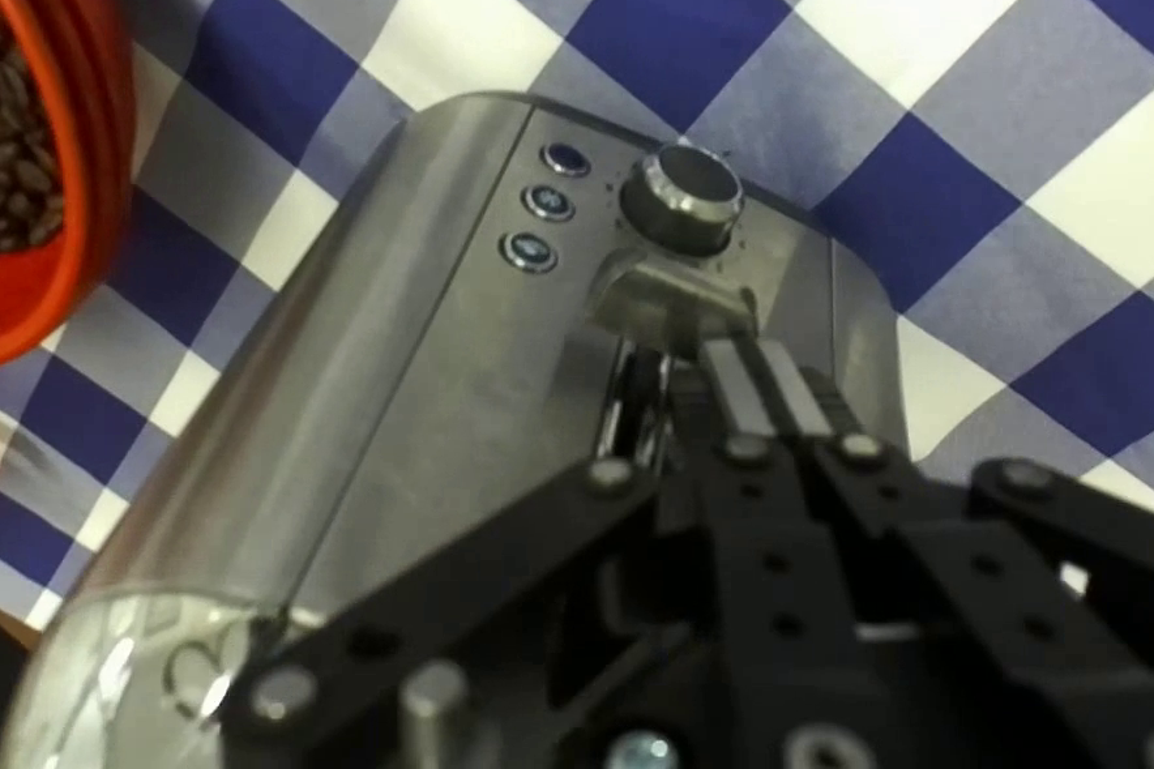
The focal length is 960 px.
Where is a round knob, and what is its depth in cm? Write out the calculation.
Pixel: (683, 197)
Endpoints: (631, 172), (735, 224)
Span in pixels = sqrt((735 - 631)^2 + (224 - 172)^2) = 116 px
Real span ≈ 2.6 cm
Depth = focal length * real span / span in pixels = 960 * 2.6 / 116 = 21.5 cm
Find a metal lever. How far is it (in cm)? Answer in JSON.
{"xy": [671, 303], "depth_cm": 17.4}
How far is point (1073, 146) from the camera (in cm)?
24.6
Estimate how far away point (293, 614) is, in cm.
13.0
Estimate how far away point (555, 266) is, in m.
0.197
